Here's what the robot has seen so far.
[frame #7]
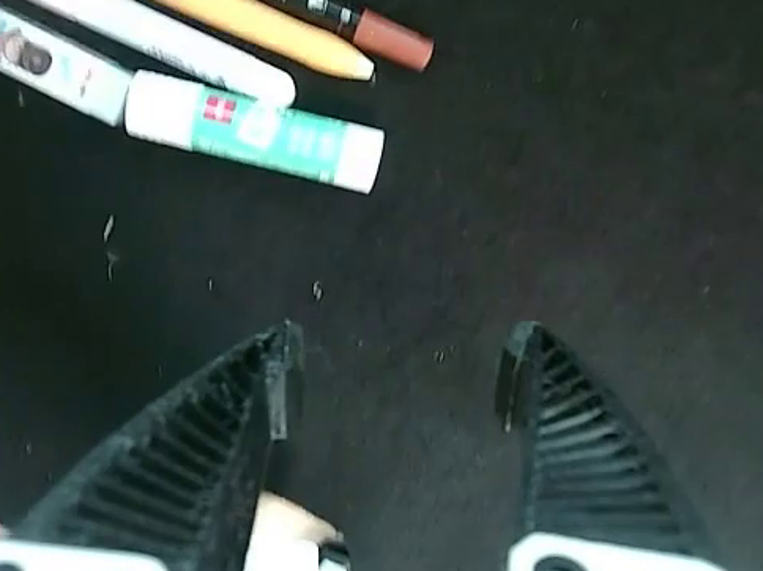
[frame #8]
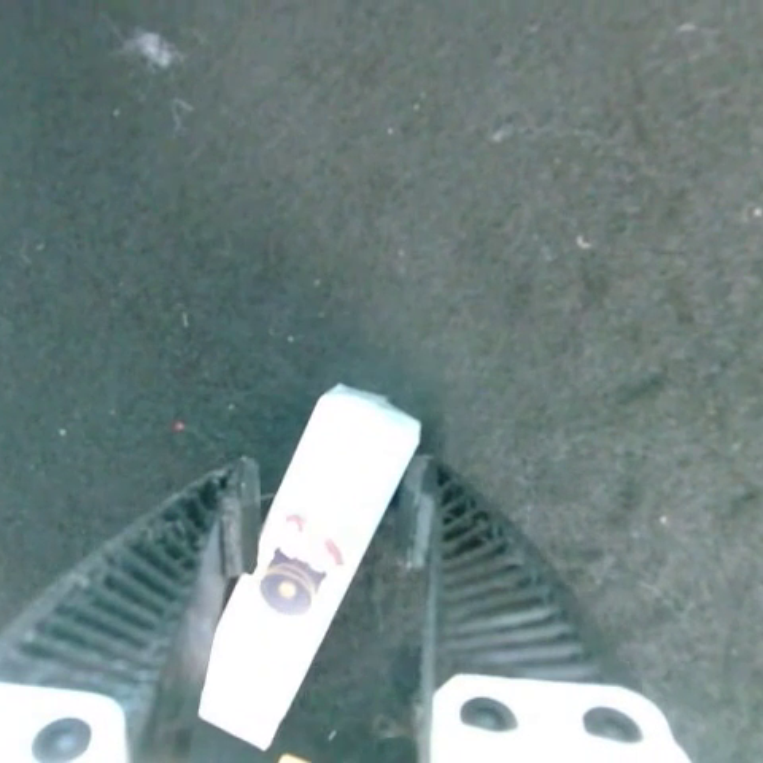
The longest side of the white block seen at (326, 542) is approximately 69 mm.
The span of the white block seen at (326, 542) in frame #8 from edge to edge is 17 mm.
